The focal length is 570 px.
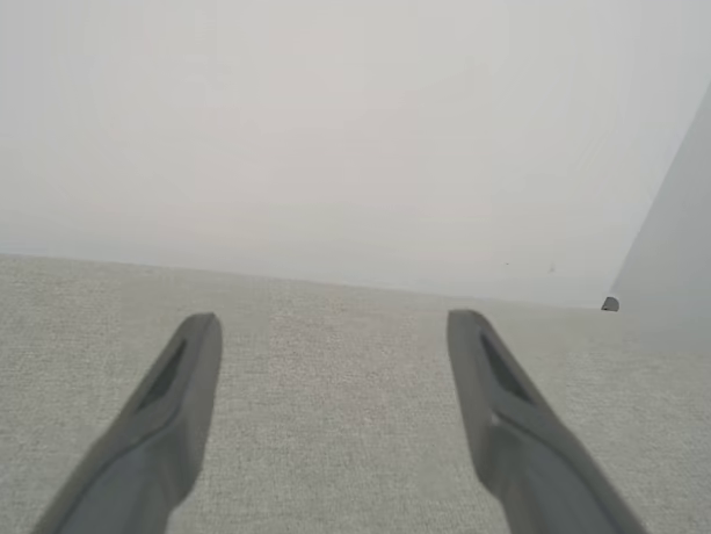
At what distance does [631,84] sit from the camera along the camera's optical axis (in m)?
0.665

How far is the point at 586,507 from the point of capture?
0.220 ft

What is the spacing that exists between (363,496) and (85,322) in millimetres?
203

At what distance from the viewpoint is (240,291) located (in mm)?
424

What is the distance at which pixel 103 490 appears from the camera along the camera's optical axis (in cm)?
6.7

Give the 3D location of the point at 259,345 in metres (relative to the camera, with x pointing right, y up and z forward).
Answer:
(-0.060, -0.049, 0.354)

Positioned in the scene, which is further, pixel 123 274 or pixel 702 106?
pixel 702 106

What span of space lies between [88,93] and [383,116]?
0.307 meters

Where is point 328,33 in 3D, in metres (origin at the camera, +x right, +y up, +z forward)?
(-0.027, 0.238, 0.578)

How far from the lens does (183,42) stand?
558 mm

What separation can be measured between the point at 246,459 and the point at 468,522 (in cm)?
10.9

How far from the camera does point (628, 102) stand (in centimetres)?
67.4

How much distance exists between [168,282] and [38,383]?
14.0 centimetres

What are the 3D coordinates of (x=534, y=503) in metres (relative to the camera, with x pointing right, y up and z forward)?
(0.022, -0.030, 0.071)

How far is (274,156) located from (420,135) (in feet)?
0.548

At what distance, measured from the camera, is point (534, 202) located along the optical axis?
2.351ft

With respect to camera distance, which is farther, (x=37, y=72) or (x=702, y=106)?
(x=702, y=106)

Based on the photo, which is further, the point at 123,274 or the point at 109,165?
the point at 109,165

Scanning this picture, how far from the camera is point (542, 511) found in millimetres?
70

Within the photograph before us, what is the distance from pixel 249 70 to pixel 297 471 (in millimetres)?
440

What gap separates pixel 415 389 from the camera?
345 millimetres

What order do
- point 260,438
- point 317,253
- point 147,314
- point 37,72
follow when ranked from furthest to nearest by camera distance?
1. point 317,253
2. point 37,72
3. point 147,314
4. point 260,438

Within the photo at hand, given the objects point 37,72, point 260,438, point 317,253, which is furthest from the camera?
point 317,253
